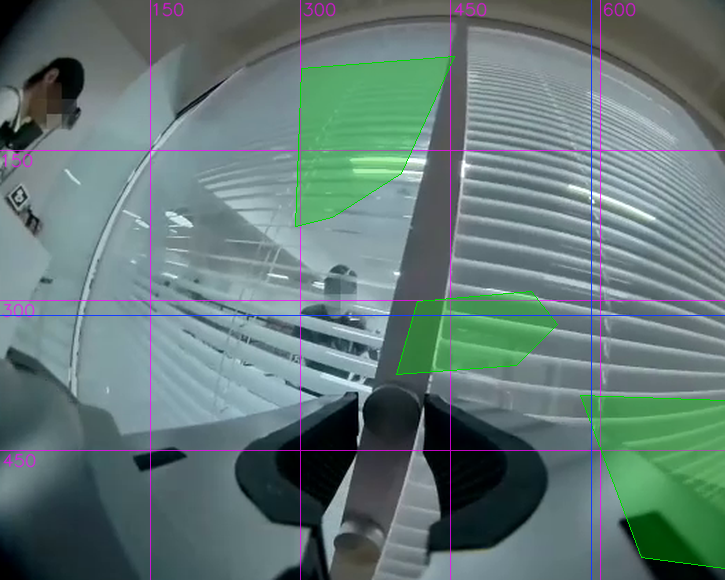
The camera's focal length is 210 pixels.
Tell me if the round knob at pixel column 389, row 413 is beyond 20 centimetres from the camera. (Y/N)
N

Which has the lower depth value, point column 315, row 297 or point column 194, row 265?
Point column 315, row 297

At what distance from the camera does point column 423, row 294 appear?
Approximately 12.5 centimetres

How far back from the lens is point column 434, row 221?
Approximately 14.0 centimetres

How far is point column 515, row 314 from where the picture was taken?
Approximately 12.4 centimetres

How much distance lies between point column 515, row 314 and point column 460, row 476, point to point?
Approximately 11.1 centimetres

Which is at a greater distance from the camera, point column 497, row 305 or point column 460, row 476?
Point column 497, row 305

